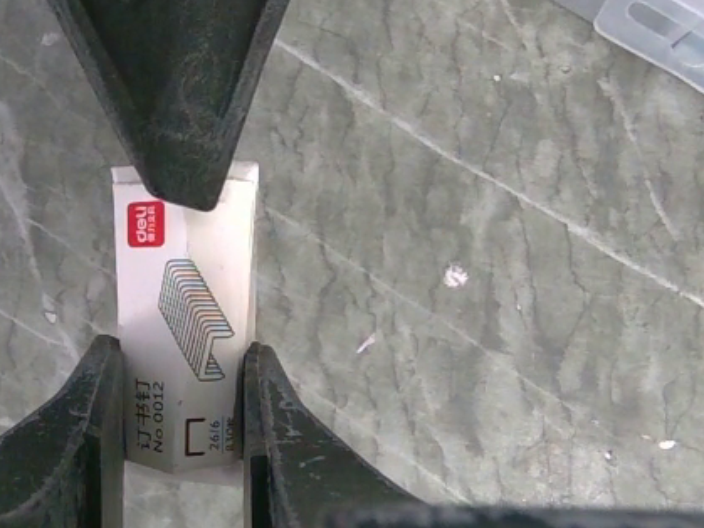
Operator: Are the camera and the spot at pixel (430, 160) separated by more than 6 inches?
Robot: Yes.
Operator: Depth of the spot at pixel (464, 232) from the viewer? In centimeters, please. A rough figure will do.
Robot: Around 20 centimeters.
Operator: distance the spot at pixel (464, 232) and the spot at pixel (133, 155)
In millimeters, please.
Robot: Around 109 millimeters.
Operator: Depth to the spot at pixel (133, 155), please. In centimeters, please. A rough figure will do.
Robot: Around 12 centimeters.
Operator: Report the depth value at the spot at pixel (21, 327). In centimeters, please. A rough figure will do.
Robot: Around 19 centimeters.
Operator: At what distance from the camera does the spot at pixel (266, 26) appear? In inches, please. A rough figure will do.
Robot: Around 5 inches.
